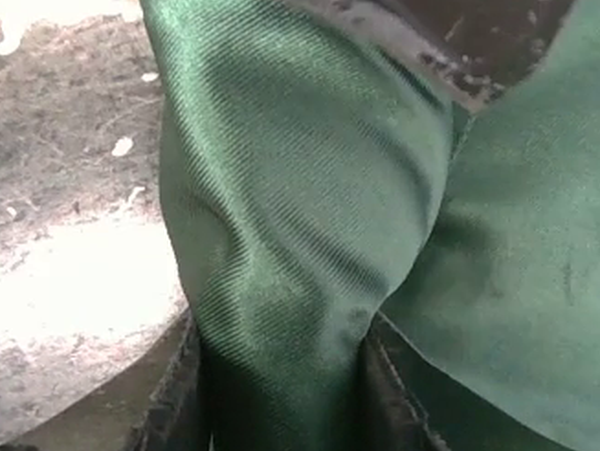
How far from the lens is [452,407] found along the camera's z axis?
9.0 cm

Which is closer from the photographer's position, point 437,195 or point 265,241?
point 265,241

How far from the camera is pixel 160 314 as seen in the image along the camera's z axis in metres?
0.15

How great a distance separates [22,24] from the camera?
142 millimetres

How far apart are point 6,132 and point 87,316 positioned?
4.2 cm

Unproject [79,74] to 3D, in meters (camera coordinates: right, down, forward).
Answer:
(-0.044, -0.031, 0.144)

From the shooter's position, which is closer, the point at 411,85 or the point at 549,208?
the point at 411,85

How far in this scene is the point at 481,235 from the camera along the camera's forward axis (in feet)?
0.48

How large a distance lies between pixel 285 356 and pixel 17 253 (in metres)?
0.07

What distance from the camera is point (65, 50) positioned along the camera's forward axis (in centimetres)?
14.3

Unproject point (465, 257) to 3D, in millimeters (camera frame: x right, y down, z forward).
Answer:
(34, 7, 149)

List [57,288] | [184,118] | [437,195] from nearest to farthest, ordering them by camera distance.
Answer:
[184,118]
[437,195]
[57,288]

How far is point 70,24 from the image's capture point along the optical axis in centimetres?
14.2

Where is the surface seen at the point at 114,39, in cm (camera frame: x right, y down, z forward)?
(-3.7, -3.7, 14.3)

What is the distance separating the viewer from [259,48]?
106 millimetres

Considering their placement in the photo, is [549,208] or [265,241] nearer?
[265,241]

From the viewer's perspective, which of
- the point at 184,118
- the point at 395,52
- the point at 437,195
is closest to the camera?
the point at 395,52

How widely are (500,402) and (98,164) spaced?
0.322 ft

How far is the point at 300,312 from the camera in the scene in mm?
112

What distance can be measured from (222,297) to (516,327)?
0.07 meters

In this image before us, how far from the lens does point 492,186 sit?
14.7 centimetres

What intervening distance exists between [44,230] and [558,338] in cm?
11.0

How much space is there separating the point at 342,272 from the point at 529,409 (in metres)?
0.07
